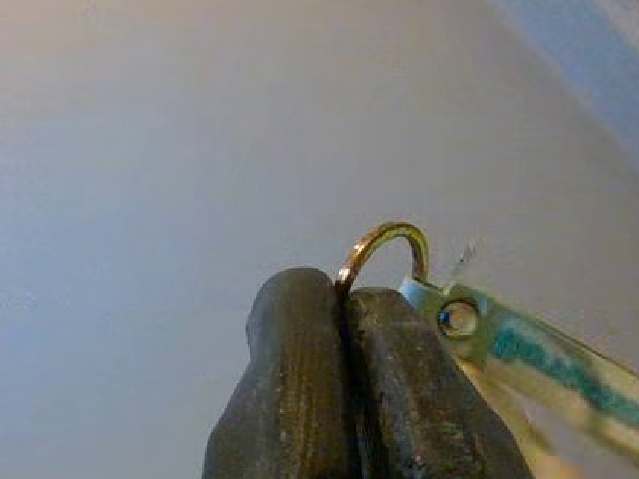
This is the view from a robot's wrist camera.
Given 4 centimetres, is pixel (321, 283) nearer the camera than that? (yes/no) no
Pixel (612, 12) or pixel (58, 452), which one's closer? pixel (58, 452)
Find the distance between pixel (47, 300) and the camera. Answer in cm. 51.7 centimetres
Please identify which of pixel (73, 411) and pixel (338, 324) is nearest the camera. pixel (338, 324)
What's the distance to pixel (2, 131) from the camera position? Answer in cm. 55.0 centimetres
